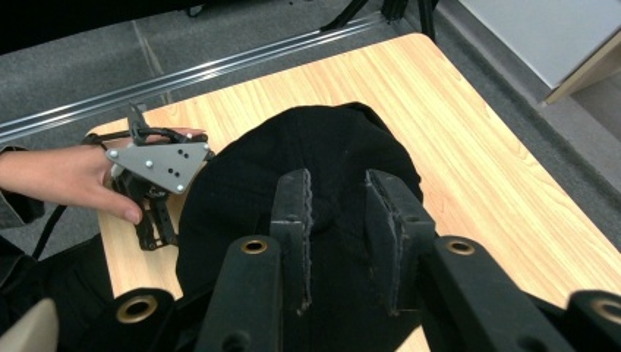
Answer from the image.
* **the point at (466, 144) camera distance (m):** 0.48
* **the point at (356, 27) camera distance (m):** 1.48
* **distance the point at (356, 27) to the point at (220, 81) (m):** 0.68
* **camera range to the point at (608, 140) (m):** 1.29
* **lens-to-point at (220, 81) distance (m):** 1.31
